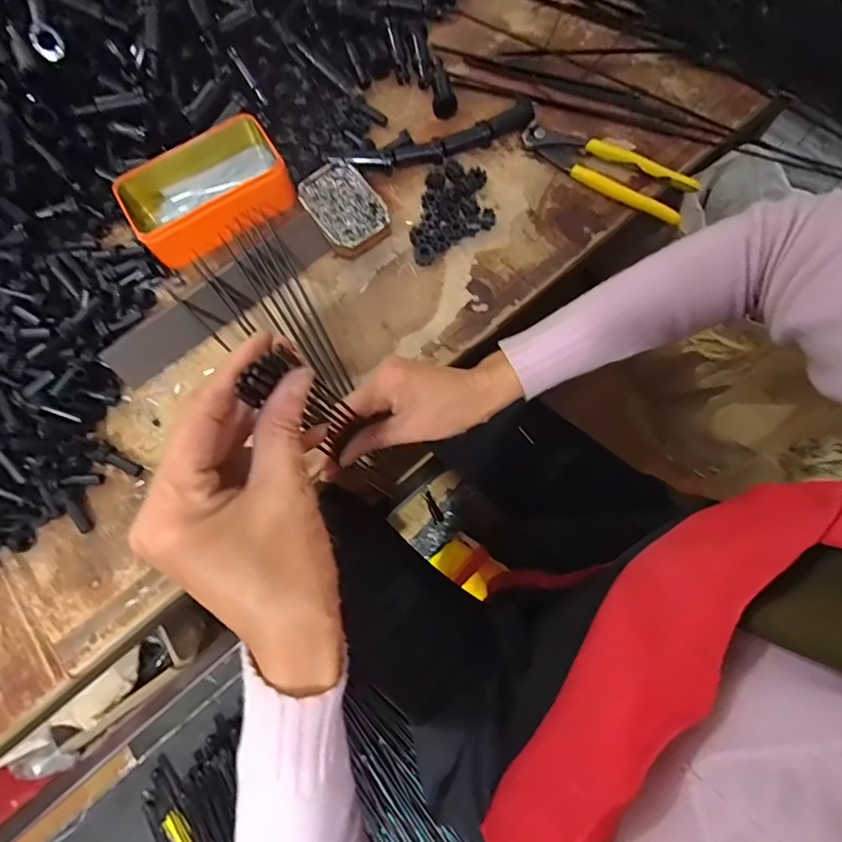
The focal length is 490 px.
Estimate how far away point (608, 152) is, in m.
0.450
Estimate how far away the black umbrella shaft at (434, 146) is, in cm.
46.7
